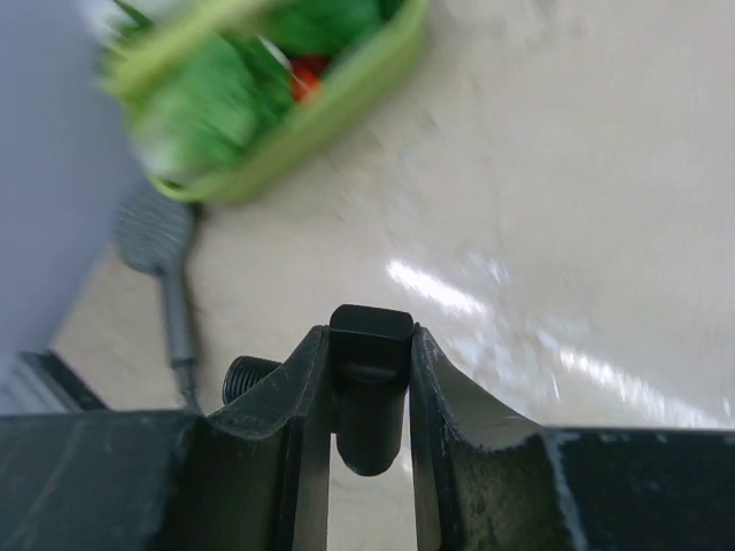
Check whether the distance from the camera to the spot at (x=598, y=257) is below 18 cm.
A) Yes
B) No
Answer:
B
